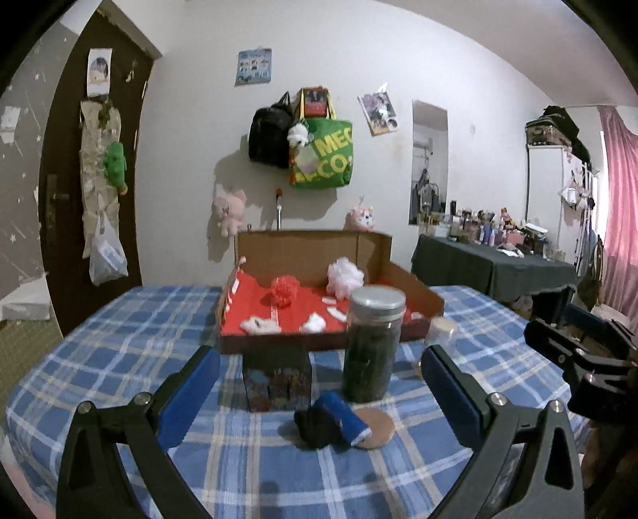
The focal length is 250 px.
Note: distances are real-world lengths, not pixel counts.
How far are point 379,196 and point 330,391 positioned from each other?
4.386ft

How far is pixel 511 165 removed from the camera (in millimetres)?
1445

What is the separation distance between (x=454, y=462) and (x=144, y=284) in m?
1.772

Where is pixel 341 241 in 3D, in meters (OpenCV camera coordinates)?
(0.053, -0.085, 0.573)

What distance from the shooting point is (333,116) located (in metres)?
1.082

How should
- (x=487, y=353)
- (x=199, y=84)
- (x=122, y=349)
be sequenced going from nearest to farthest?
(x=122, y=349), (x=487, y=353), (x=199, y=84)

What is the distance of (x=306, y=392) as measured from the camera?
23.6cm

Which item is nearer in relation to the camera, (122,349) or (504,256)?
(122,349)

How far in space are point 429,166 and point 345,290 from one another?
1326mm

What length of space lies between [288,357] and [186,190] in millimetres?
1370

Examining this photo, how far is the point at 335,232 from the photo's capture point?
22.21 inches

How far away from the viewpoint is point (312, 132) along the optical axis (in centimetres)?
105.5

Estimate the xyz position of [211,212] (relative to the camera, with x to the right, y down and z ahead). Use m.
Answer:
(-0.627, -0.377, 1.288)

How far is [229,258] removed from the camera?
139.1 cm

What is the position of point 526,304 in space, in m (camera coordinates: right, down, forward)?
(1.378, 0.178, 1.194)

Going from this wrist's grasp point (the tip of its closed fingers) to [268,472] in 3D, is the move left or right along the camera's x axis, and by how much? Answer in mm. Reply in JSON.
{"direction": "left", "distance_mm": 45}

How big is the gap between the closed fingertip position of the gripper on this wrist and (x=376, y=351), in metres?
0.121

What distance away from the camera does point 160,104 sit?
0.997m

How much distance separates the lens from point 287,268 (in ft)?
1.865

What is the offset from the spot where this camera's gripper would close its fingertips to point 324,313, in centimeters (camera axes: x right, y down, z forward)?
(0.9, 3.4, 33.5)

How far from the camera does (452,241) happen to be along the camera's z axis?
131.3cm

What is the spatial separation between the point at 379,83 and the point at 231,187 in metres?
1.140

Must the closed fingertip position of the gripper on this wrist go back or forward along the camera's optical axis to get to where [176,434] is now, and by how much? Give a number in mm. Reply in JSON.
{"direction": "back", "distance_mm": 70}

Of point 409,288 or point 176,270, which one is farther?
point 176,270

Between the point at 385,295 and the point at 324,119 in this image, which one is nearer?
the point at 385,295

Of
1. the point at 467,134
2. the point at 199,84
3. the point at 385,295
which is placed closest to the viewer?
the point at 385,295

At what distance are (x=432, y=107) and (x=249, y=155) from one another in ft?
4.103
